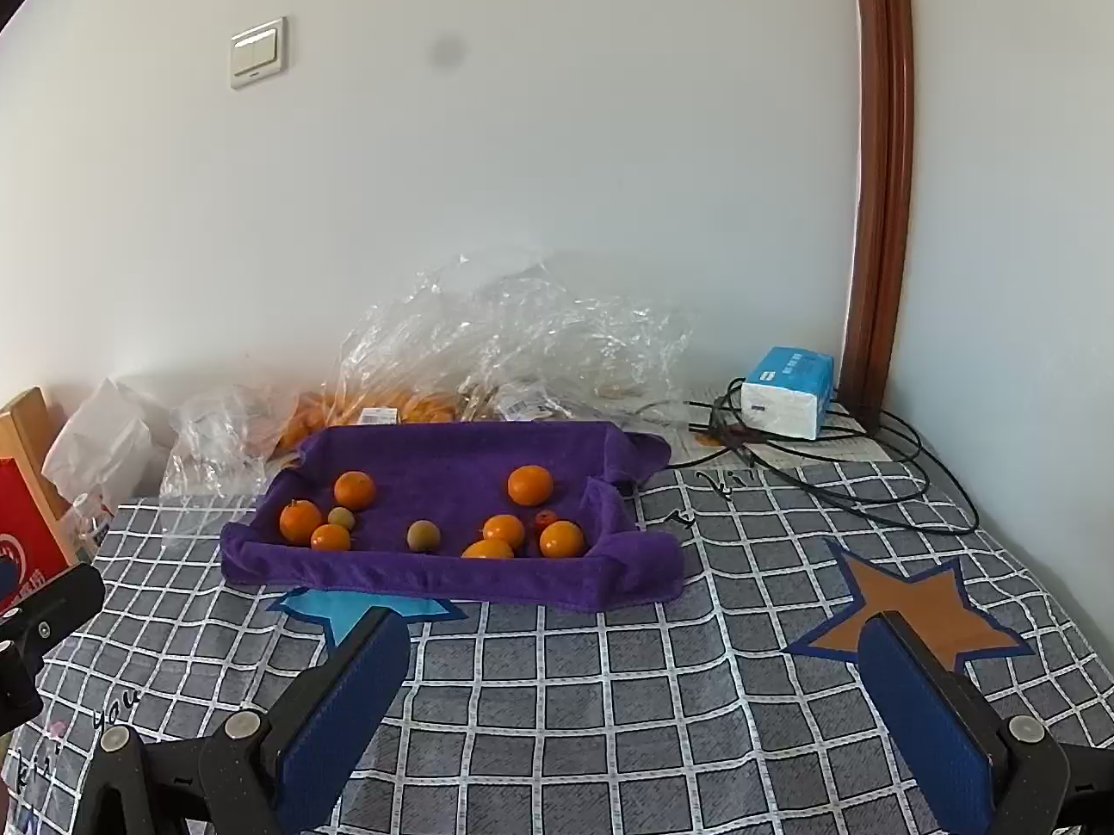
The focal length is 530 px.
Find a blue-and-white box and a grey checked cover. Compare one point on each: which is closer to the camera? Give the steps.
Blue-and-white box: pixel (784, 397), depth ~ 56.3 cm
Grey checked cover: pixel (646, 789), depth ~ 25.2 cm
Compare the depths: 25.2 < 56.3
Closer: grey checked cover
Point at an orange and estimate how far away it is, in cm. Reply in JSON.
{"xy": [530, 482], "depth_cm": 46.2}
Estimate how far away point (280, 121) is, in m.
0.45
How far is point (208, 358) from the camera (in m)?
0.59
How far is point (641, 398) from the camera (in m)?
0.62
